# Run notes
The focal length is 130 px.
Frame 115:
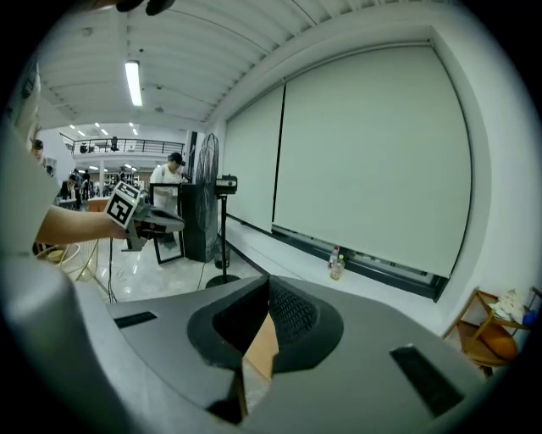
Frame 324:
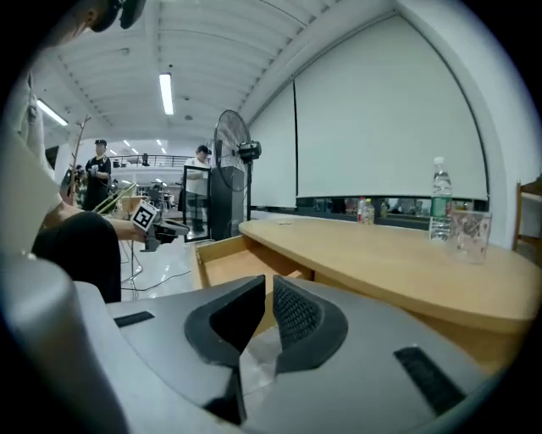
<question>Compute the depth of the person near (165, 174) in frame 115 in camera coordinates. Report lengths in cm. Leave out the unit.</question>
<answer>144</answer>
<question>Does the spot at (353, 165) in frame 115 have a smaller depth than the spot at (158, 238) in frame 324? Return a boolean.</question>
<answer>false</answer>
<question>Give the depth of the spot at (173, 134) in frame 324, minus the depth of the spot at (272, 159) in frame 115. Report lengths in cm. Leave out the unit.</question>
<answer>128</answer>
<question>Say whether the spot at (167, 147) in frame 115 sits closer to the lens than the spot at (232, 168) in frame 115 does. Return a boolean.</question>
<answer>false</answer>
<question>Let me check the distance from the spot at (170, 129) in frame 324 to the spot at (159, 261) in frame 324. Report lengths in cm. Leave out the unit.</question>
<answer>376</answer>
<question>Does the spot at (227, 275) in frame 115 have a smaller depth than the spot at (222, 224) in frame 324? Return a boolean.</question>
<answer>true</answer>
